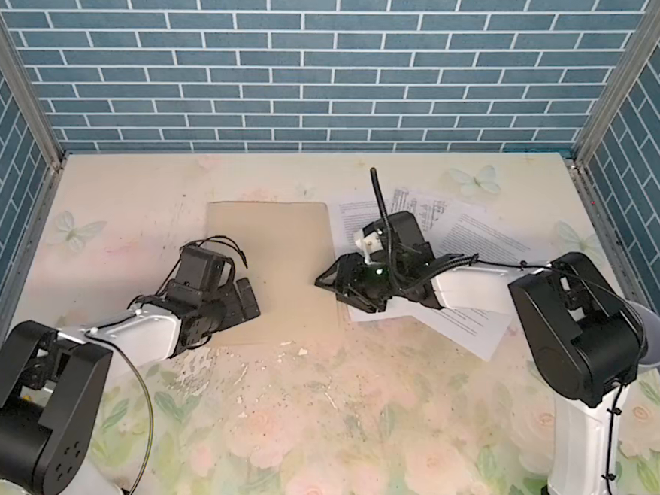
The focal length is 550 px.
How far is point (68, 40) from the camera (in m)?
1.06
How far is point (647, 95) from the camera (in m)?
1.06
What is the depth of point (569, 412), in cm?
58.3
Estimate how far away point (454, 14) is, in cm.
101.8
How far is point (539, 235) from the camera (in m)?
1.11
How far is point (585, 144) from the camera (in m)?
1.24
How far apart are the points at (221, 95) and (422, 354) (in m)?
0.65
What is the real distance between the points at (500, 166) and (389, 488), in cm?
73.7
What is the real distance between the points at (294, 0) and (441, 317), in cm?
62.3
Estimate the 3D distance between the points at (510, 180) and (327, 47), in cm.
51.1
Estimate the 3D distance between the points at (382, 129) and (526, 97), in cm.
30.8
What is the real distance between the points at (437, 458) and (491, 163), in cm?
66.1
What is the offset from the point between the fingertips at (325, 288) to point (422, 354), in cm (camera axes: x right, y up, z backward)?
16.3, -10.5, 4.7
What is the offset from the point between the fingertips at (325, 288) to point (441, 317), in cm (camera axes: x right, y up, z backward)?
20.5, -5.1, 0.7
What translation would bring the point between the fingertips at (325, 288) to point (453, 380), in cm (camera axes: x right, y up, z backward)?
20.6, -13.9, 7.8
